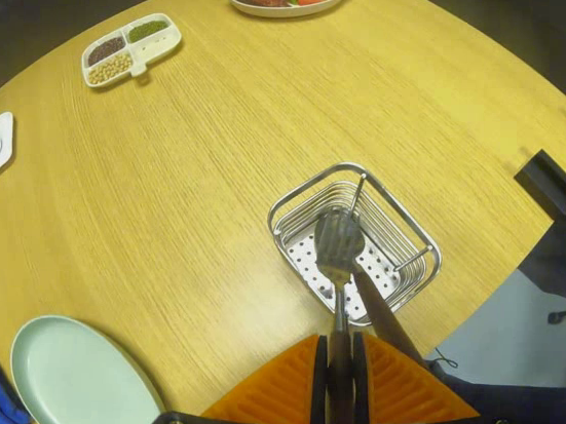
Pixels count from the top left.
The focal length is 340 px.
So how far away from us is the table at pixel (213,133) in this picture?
around 13.3in
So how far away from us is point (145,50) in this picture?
around 15.9in
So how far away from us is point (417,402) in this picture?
around 3.2in
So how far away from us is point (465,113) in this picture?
around 12.7in
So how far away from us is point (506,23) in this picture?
around 16.1in
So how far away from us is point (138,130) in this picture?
around 13.8in
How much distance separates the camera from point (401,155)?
around 12.0in
